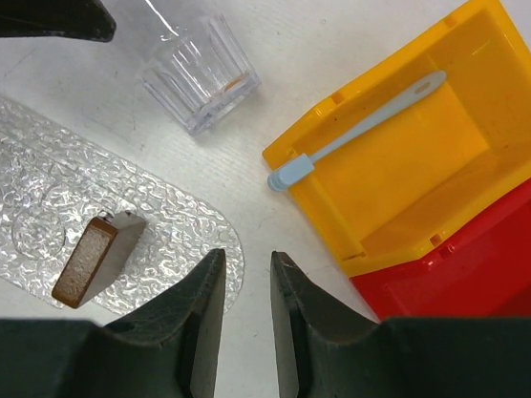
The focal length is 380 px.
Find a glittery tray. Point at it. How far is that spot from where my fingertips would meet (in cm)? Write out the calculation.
Where the fingertips would meet: at (246, 259), depth ≈ 14.9 cm
Glittery tray: at (30, 182), depth ≈ 31.1 cm
Ahead = object depth - fingertip depth = 31.1 - 14.9 = 16.2 cm
Right of the fingertips ≈ -18.4 cm
Down from the fingertips ≈ -4.3 cm
Total distance = sqrt(ahead^2 + right^2 + down^2) = sqrt(16.2^2 + (-18.4)^2 + (-4.3)^2) = 24.9 cm
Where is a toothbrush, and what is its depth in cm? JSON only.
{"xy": [301, 166], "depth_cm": 25.4}
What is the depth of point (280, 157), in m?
0.277
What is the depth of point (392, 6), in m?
0.315
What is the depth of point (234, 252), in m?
0.321
